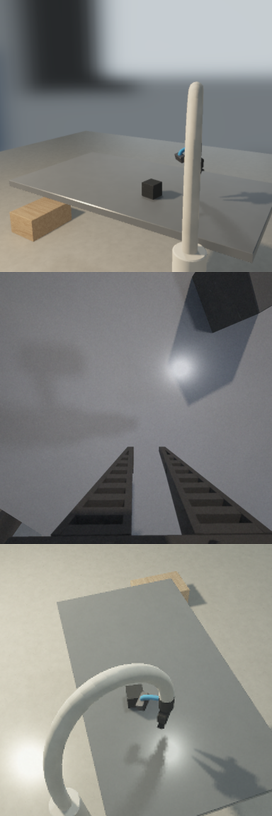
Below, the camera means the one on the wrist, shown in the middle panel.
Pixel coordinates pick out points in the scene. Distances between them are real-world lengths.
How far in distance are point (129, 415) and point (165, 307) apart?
125 millimetres

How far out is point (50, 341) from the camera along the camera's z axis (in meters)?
0.148

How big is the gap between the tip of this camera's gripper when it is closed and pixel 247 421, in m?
0.161

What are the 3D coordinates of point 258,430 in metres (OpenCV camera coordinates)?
(0.170, 0.031, 0.188)

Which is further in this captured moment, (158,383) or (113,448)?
(113,448)

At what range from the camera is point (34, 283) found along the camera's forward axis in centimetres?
13.3

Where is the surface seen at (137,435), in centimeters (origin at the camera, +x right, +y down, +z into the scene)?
(0.2, 3.7, 18.4)

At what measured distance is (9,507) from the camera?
8.35 inches

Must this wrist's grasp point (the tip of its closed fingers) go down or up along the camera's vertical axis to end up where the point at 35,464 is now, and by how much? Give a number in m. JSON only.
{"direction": "down", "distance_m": 0.047}

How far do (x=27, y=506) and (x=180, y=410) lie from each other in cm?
27.6

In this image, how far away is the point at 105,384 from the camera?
6.43 inches

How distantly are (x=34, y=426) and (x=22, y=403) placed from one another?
0.031m

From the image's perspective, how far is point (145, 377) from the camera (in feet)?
0.532

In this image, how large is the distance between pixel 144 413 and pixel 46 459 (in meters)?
0.151

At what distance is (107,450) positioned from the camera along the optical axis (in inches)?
7.45

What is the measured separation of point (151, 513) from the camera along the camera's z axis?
0.226 meters

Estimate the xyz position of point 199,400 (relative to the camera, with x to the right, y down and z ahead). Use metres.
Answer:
(0.081, -0.010, 0.173)

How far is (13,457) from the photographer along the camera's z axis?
187 millimetres

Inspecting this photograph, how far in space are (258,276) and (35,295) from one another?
7.45 inches

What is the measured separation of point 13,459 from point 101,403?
15.0cm

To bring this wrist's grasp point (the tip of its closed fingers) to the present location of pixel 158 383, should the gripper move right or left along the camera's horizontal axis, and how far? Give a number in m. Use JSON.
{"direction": "right", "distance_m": 0.018}

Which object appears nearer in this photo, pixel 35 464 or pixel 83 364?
pixel 83 364

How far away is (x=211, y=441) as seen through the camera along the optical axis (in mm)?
191

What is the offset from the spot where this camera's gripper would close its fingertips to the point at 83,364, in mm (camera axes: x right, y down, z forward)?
(-69, -83, 44)

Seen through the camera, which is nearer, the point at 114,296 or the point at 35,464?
the point at 114,296
